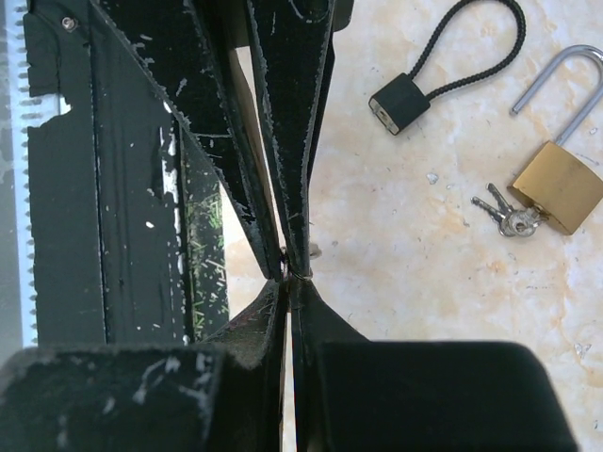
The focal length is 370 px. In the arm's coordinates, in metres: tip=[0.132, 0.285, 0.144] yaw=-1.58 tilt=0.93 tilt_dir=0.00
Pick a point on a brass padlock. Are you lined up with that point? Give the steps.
Brass padlock: at (556, 184)
Spot straight below the gripper: (294, 265)
Gap right in the image ≈ 0.187 m
Gap up in the image ≈ 0.062 m
Image right, in the arm's axes = (cos(yaw), sin(yaw)) = (cos(-1.58), sin(-1.58)) = (-0.009, -1.000)
Image up, in the arm's axes = (-sin(yaw), cos(yaw)) = (1.000, -0.009)
Move = gap right × image right + gap up × image up = 0.187 × (-0.009, -1.000) + 0.062 × (1.000, -0.009) = (0.060, -0.188) m
New position = tip + move = (0.132, 0.285) + (0.060, -0.188) = (0.192, 0.097) m
Distance to move = √(0.060² + (-0.188)²) = 0.197 m
Lined up (within 0.02 m)? 0.197 ≥ 0.02, so no
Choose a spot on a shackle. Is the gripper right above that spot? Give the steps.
Shackle: at (575, 51)
Spot straight below the gripper: (294, 265)
Gap right in the image ≈ 0.211 m
Gap up in the image ≈ 0.166 m
Image right, in the arm's axes = (cos(yaw), sin(yaw)) = (cos(-1.58), sin(-1.58)) = (-0.009, -1.000)
Image up, in the arm's axes = (-sin(yaw), cos(yaw)) = (1.000, -0.009)
Move = gap right × image right + gap up × image up = 0.211 × (-0.009, -1.000) + 0.166 × (1.000, -0.009) = (0.164, -0.212) m
New position = tip + move = (0.132, 0.285) + (0.164, -0.212) = (0.296, 0.073) m
Distance to move = √(0.164² + (-0.212)²) = 0.268 m
Lined up (within 0.02 m)? 0.268 ≥ 0.02, so no
